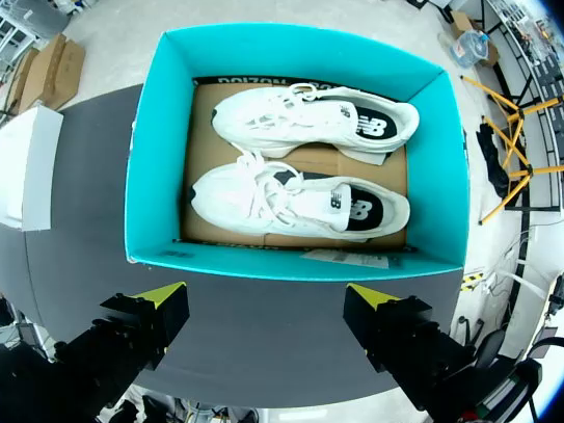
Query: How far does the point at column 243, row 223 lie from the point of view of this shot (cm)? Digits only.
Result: 26.9
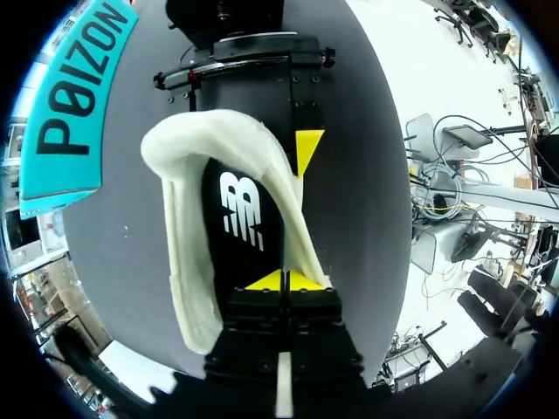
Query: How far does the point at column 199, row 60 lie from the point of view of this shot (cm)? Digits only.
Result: 9.9
